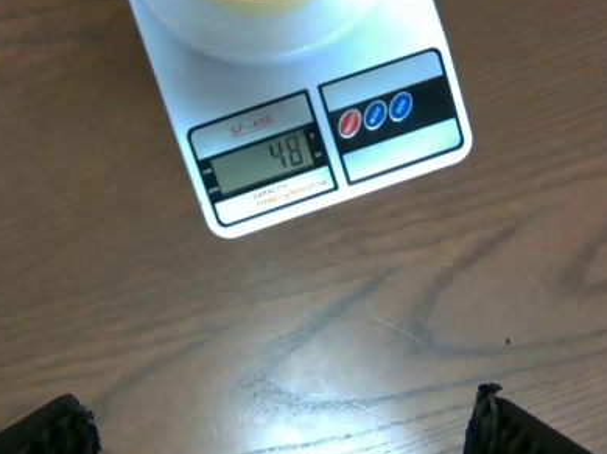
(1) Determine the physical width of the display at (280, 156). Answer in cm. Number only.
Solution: 2.0
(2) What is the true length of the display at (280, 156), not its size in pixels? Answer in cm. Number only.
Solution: 5.1
